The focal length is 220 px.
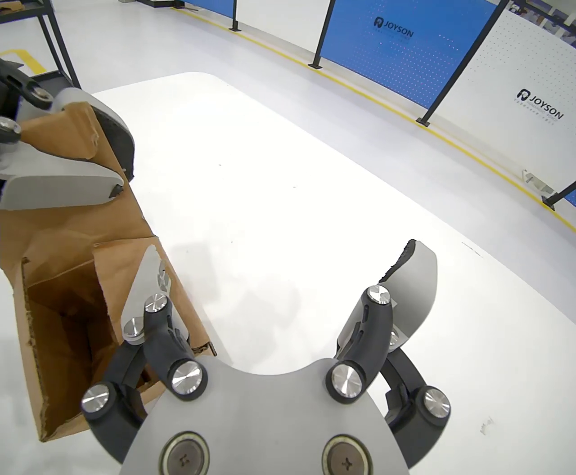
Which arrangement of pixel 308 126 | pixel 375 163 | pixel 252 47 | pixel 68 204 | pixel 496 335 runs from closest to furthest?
pixel 68 204 → pixel 496 335 → pixel 375 163 → pixel 308 126 → pixel 252 47

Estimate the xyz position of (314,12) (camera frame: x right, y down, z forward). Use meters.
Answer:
(0.461, -2.394, 2.148)

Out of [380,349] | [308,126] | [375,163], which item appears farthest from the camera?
[308,126]

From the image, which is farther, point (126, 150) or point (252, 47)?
point (252, 47)

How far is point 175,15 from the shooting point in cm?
298.4

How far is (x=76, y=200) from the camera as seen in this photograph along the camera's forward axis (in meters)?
0.10

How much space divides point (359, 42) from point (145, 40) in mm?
2305

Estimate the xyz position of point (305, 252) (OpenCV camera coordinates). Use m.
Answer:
(0.036, 0.021, 0.251)

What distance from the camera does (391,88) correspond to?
207.7 centimetres

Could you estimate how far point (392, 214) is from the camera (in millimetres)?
311

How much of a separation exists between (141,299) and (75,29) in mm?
4023

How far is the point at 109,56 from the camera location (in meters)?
1.96

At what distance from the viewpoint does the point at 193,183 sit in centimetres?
28.2

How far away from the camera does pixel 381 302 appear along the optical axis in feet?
0.24

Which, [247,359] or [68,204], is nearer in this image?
[68,204]

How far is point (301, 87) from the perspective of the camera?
2.08 m

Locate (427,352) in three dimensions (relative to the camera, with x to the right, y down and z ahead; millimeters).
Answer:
(156, 118, 208)

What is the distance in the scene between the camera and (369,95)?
220.3 centimetres

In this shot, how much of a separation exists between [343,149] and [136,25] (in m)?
3.16

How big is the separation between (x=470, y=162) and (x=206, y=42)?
10.162 ft

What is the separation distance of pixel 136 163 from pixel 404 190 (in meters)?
1.54

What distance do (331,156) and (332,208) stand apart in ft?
0.39

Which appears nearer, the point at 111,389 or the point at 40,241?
the point at 111,389
